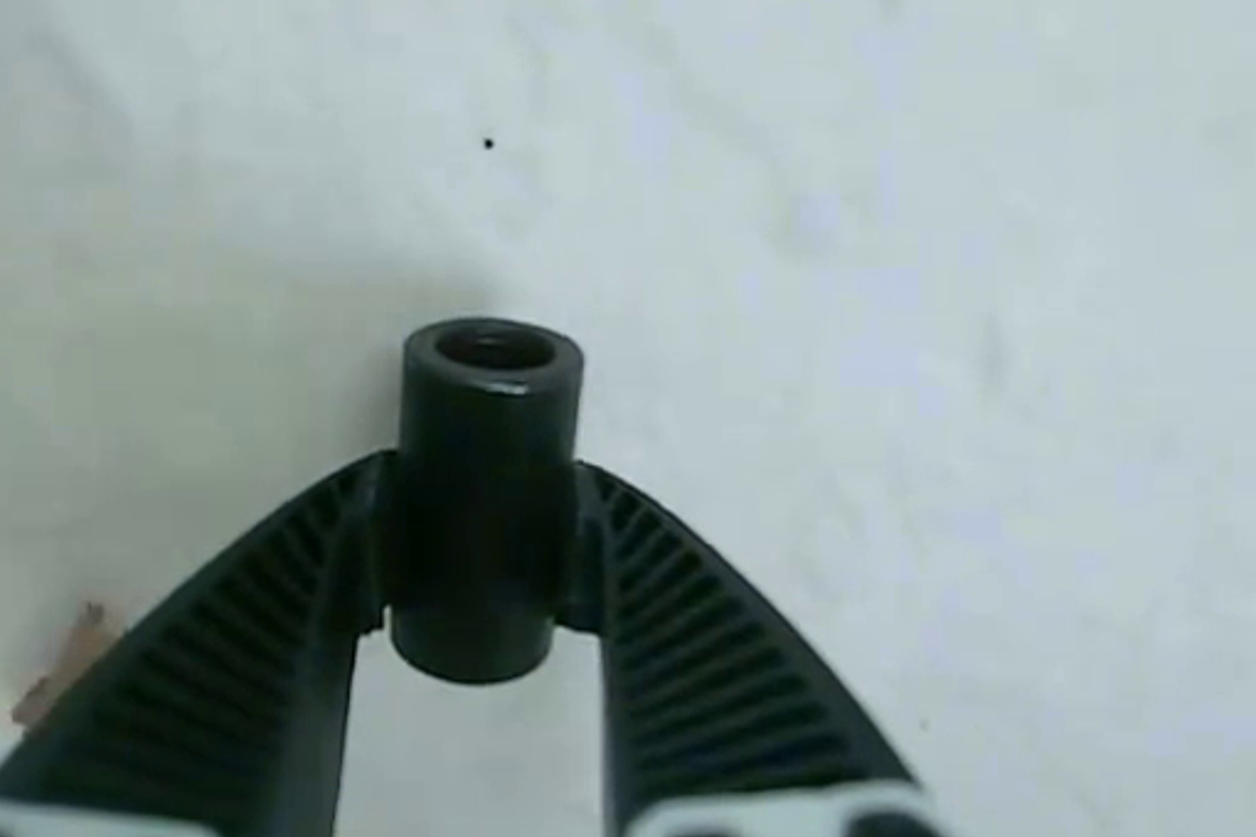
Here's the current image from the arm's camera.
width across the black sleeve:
20 mm
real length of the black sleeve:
40 mm
